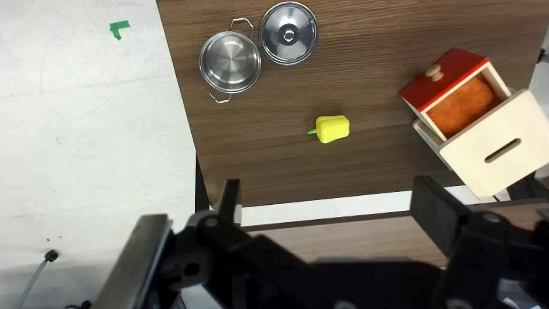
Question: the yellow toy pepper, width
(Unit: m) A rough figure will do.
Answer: ~0.05 metres

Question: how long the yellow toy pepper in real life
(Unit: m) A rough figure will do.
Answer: ~0.08 metres

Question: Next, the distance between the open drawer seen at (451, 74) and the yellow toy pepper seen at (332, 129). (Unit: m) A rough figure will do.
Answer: ~0.20 metres

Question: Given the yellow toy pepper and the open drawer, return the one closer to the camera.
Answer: the open drawer

